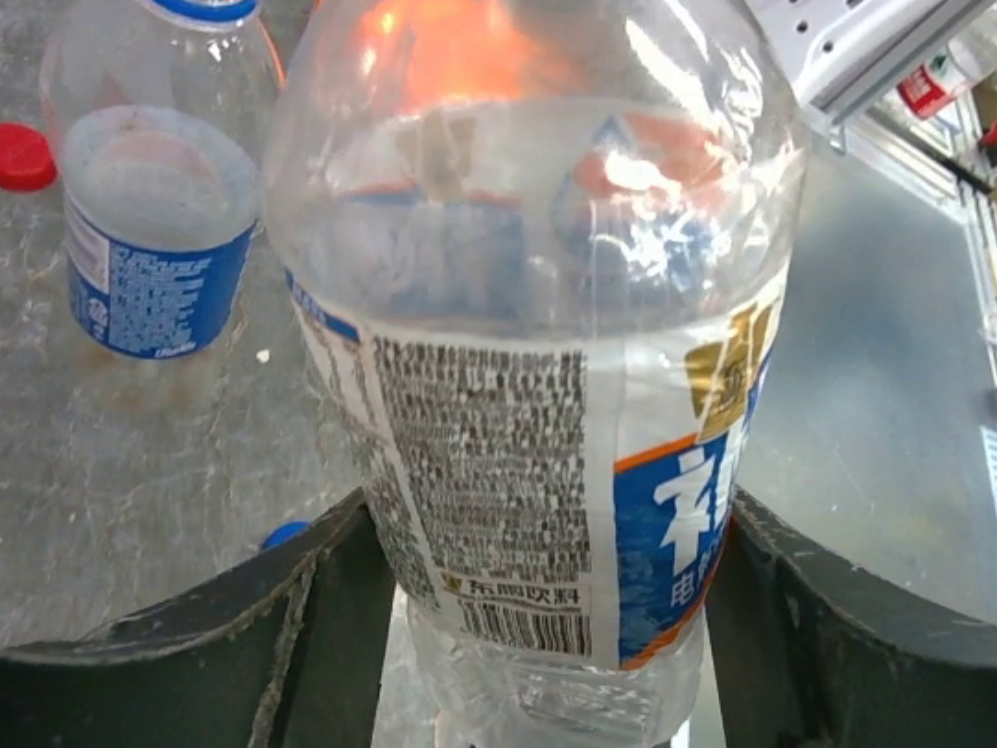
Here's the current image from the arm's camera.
> Would a student be correct in claiming the camera is closer to the red cap @ 15,157 than to the blue-labelled bottle @ 163,74?
no
> Would the left arm have the shorter reach to the blue-labelled bottle @ 163,74, if arms stood at the photo's left and right edges?
yes
> If the rule is 'grab the red cap @ 15,157 unless it is closer to the camera than the blue-labelled bottle @ 163,74', should the red cap @ 15,157 be grabbed?
yes
